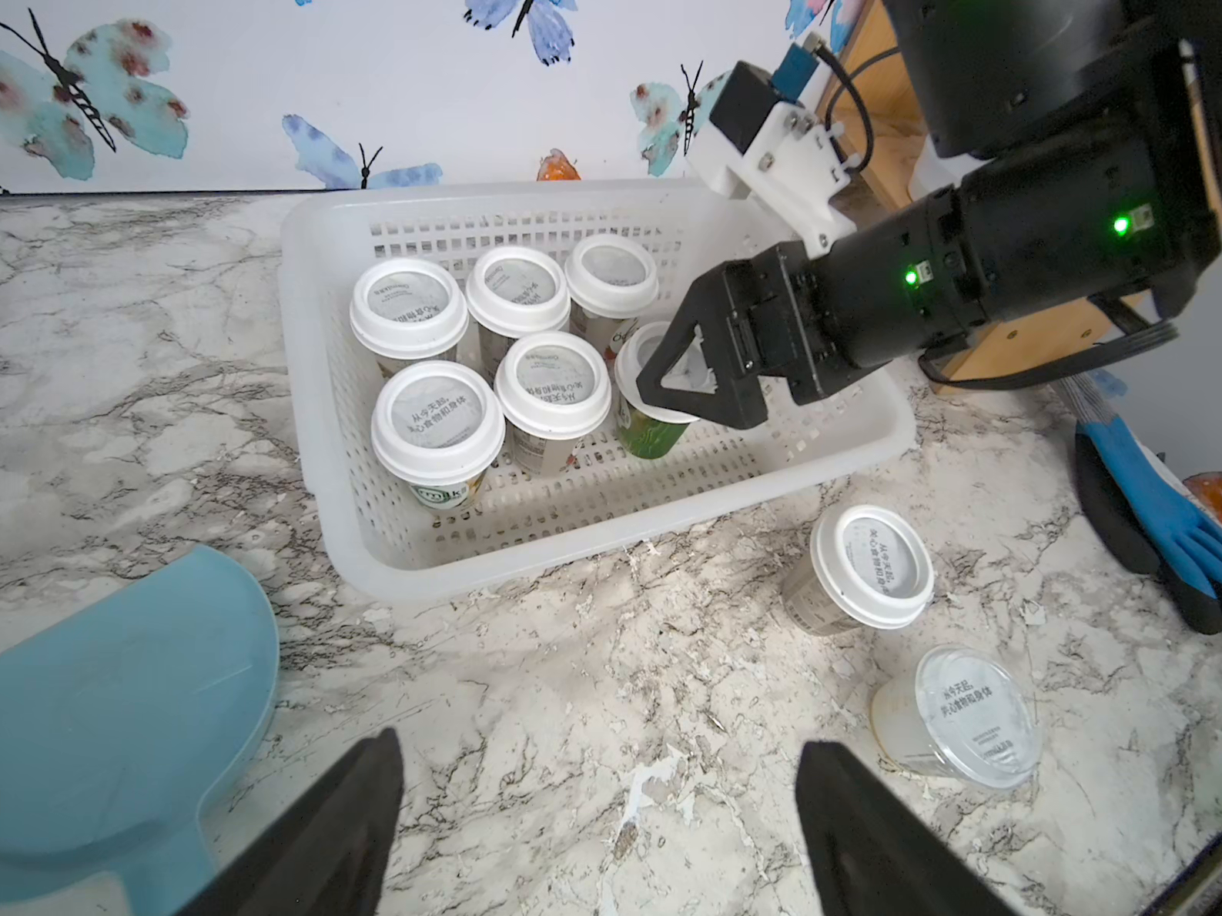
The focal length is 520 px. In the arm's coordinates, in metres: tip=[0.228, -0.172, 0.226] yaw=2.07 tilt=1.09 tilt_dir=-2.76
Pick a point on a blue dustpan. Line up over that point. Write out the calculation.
Blue dustpan: at (69, 755)
Where the gripper would land: (513, 826)
Error right in the image: about -0.213 m
Error up in the image: about 0.026 m
Image right, in the arm's axes = (cos(yaw), sin(yaw)) = (cos(2.07), sin(2.07)) = (-0.479, 0.878)
Image up, in the arm's axes = (-sin(yaw), cos(yaw)) = (-0.878, -0.479)
Move = error right * image right + error up * image up = -0.213 * (-0.479, 0.878) + 0.026 * (-0.878, -0.479) = (0.079, -0.199) m
New position = tip + move = (0.228, -0.172) + (0.079, -0.199) = (0.307, -0.371) m
Length of the move = sqrt(0.079^2 + (-0.199)^2) = 0.214 m
Lined up already (within 0.02 m)? 0.214 >= 0.02, so no
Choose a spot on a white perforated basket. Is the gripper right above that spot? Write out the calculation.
White perforated basket: at (398, 222)
Where the gripper would land: (513, 826)
Error right in the image: about -0.110 m
Error up in the image: about 0.310 m
Image right, in the arm's axes = (cos(yaw), sin(yaw)) = (cos(2.07), sin(2.07)) = (-0.479, 0.878)
Image up, in the arm's axes = (-sin(yaw), cos(yaw)) = (-0.878, -0.479)
Move = error right * image right + error up * image up = -0.110 * (-0.479, 0.878) + 0.310 * (-0.878, -0.479) = (-0.219, -0.245) m
New position = tip + move = (0.228, -0.172) + (-0.219, -0.245) = (0.009, -0.417) m
Length of the move = sqrt((-0.219)^2 + (-0.245)^2) = 0.329 m
Lined up (within 0.02 m)? 0.329 >= 0.02, so no
